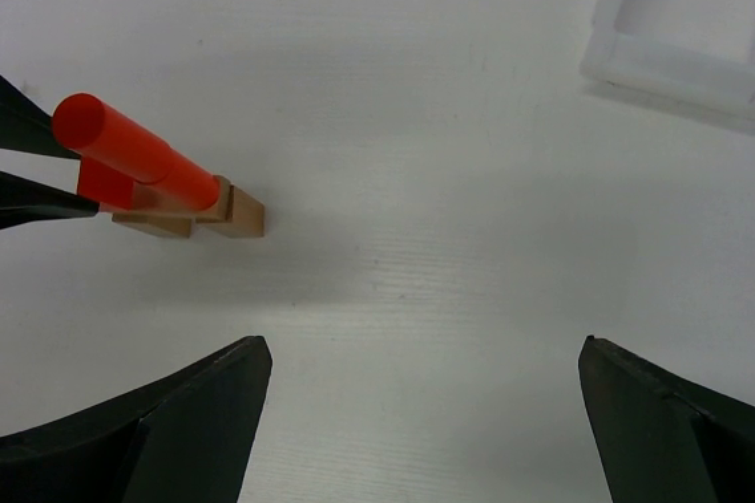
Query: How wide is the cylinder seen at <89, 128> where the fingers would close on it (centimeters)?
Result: ~2.3 centimeters
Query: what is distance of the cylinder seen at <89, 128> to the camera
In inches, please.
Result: ~8.3 inches
